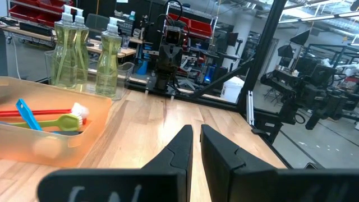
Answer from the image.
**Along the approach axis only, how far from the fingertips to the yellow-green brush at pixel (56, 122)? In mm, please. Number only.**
241

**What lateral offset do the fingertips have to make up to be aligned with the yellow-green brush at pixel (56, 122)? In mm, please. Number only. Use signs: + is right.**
-270

